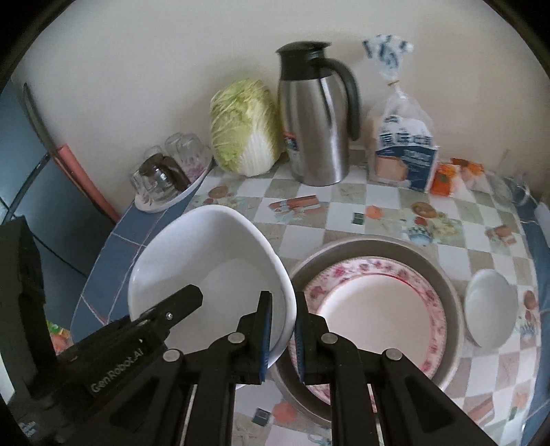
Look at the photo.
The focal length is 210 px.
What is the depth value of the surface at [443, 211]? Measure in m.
From the viewpoint of this photo, the surface at [443, 211] is 0.308 m away.
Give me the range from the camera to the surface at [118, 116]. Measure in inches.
From the lens, the surface at [118, 116] is about 20.8 in away.
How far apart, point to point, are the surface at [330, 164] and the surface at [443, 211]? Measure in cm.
The actual distance between the surface at [330, 164] and the surface at [443, 211] is close to 24.1 cm.
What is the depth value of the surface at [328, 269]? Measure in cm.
From the viewpoint of this photo, the surface at [328, 269] is 24.5 cm away.
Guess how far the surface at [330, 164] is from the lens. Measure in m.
The surface at [330, 164] appears at a camera distance of 0.370 m.
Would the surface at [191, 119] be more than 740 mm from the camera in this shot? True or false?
False.
